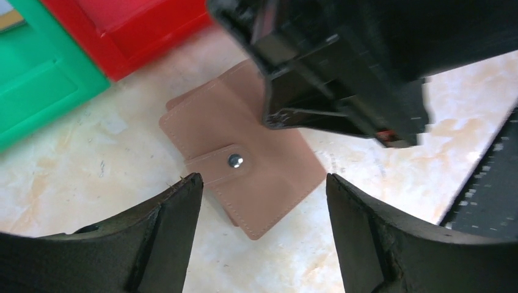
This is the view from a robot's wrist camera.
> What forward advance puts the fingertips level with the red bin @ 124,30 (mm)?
66 mm
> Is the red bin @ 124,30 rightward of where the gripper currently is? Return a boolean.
False
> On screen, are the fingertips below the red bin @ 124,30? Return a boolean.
True
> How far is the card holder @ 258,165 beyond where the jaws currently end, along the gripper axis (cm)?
2.5 cm
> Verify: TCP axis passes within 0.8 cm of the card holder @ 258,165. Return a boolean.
False
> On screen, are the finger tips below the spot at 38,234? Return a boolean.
False
